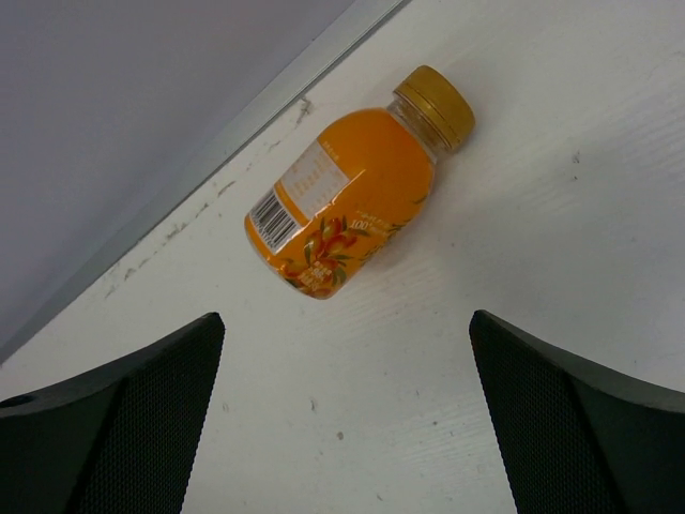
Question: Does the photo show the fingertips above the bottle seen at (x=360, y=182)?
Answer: No.

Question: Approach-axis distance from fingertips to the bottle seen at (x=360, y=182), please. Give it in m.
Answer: Around 0.065 m forward.

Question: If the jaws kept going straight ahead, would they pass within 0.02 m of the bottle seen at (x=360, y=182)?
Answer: Yes.

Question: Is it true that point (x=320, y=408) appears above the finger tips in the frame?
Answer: No.

